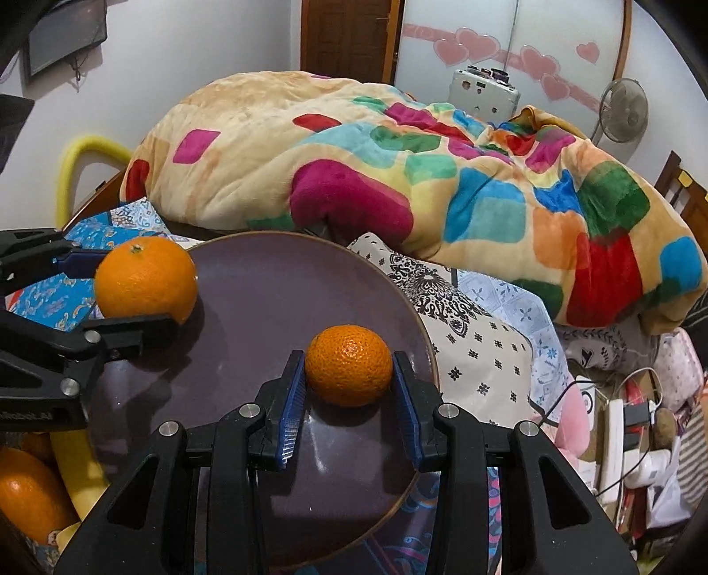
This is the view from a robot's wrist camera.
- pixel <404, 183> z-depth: 337mm
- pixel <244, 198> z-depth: 329mm
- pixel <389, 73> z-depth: 1326mm
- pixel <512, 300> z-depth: 288mm
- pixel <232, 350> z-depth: 141mm
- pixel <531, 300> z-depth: 282mm
